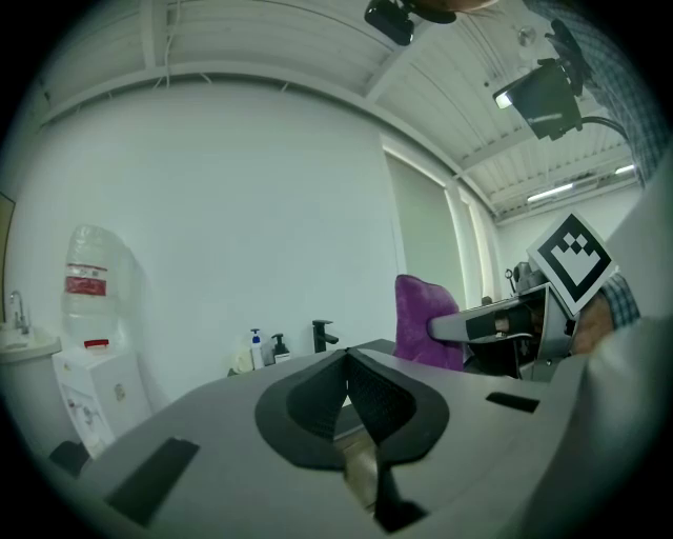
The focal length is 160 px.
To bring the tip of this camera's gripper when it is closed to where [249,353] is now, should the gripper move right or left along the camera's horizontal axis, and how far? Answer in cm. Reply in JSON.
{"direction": "left", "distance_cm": 37.6}

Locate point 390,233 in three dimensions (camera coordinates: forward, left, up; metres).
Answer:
(1.069, -0.362, 0.255)

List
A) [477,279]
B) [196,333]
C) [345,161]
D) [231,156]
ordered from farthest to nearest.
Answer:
[477,279], [345,161], [231,156], [196,333]

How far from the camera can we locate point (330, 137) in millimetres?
930

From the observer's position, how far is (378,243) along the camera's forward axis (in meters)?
1.007

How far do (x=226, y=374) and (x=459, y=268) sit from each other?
232.9 centimetres

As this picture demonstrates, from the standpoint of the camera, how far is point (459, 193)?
168.4 centimetres

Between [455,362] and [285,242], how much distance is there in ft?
2.501

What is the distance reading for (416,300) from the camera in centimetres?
18.0

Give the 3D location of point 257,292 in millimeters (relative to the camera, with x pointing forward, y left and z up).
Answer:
(669, 371, -103)

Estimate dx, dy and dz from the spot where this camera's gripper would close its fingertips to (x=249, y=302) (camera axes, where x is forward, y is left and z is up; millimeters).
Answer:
(539, 408, -95)

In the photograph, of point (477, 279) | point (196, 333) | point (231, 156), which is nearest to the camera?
point (196, 333)

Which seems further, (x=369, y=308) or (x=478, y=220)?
(x=478, y=220)

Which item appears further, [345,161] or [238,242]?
[345,161]

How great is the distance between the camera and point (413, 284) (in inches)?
7.50

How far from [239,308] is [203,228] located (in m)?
0.403

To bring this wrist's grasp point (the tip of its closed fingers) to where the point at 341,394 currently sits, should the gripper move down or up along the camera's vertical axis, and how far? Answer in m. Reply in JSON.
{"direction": "down", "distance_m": 0.033}

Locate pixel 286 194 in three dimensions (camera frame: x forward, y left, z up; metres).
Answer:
(0.769, 0.277, 0.397)

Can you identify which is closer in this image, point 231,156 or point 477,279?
point 231,156

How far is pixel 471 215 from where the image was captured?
2.054 metres

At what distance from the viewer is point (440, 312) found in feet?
0.564

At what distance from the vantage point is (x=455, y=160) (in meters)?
1.577

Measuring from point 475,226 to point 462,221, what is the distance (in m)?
0.672

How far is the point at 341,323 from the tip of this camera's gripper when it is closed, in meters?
0.768

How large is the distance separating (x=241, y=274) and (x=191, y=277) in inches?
8.90

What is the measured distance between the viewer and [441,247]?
150.9 cm

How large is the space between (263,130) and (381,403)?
1243 millimetres
